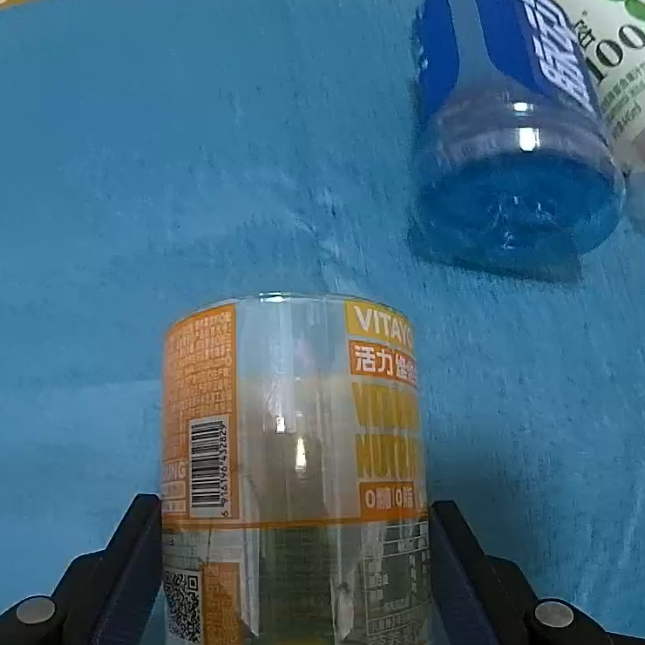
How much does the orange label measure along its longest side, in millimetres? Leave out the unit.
39
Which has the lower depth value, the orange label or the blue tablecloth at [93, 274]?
orange label
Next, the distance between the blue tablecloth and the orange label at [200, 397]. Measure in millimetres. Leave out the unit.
98
